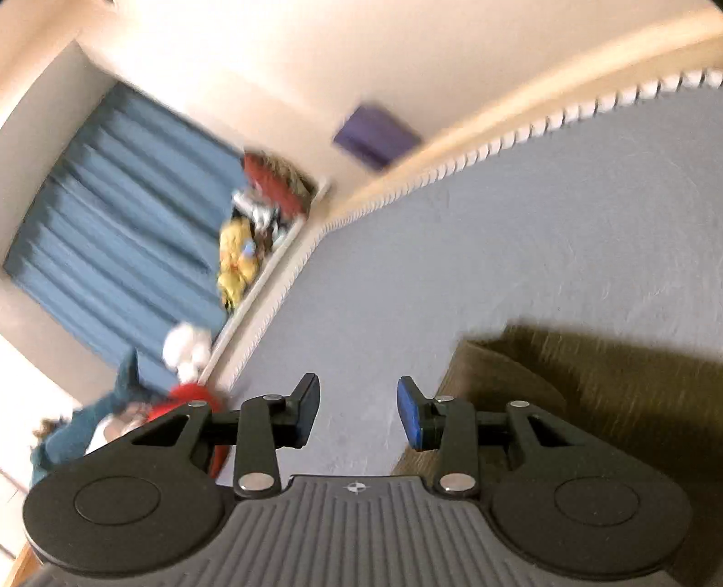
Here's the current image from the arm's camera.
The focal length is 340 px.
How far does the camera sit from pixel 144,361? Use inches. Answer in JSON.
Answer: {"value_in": 70.3}
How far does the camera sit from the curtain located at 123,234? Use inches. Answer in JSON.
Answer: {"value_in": 67.7}
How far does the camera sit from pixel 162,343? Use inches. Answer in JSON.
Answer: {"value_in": 71.8}
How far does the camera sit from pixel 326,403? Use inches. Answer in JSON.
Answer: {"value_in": 19.8}
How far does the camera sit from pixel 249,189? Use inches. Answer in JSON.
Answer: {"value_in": 69.9}
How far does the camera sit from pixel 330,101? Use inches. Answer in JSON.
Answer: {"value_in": 48.6}
